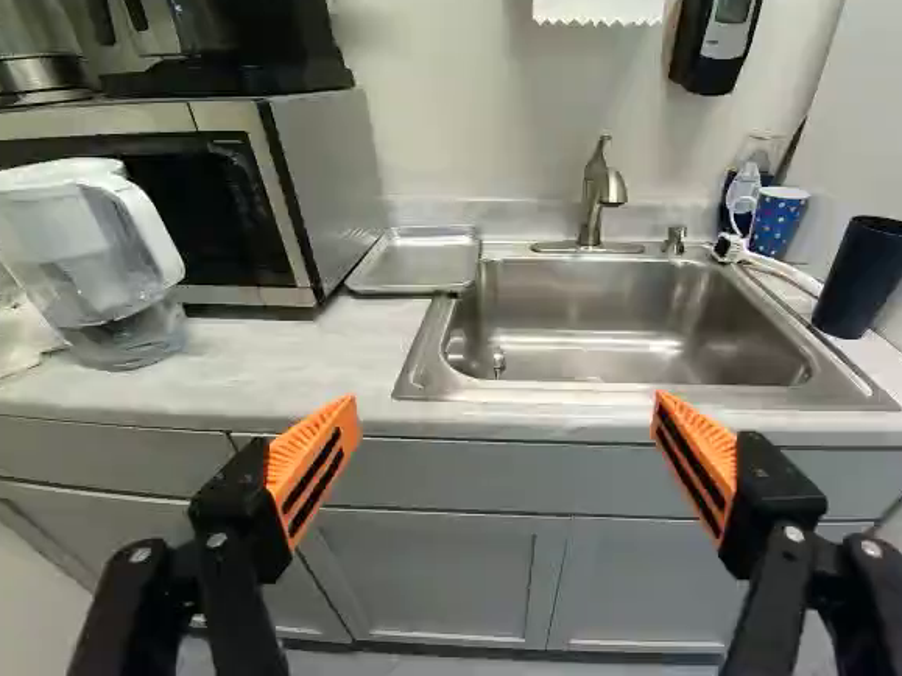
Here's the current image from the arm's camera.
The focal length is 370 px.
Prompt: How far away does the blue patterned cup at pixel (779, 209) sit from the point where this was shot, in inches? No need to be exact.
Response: Approximately 29in

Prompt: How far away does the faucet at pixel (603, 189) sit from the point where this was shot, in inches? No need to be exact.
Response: Approximately 24in

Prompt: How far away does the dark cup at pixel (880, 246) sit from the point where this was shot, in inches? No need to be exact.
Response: Approximately 19in

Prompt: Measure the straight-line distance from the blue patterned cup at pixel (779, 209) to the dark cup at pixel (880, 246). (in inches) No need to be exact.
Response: Approximately 11in

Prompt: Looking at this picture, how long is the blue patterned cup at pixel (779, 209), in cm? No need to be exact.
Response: Approximately 14cm

